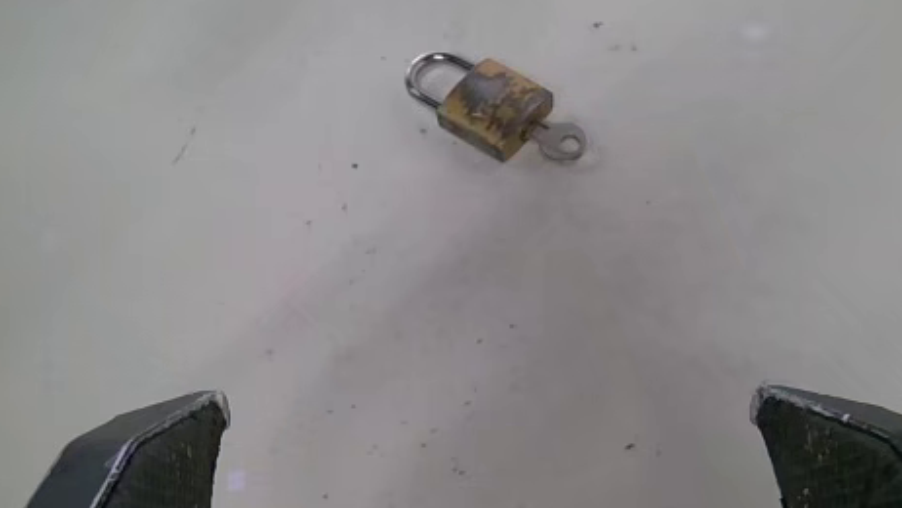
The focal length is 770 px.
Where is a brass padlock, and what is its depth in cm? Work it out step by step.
Pixel: (496, 108)
Edge pixels: (475, 145), (518, 72)
Span in pixels = sqrt((518 - 475)**2 + (145 - 72)**2) = 85 px
Physical span ~ 2.3 cm
Distance = focal length * physical span / span in pixels = 770 * 2.3 / 85 = 20.8 cm
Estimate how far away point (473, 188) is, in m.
0.20
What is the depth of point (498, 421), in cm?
17.4
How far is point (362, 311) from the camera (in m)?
0.20
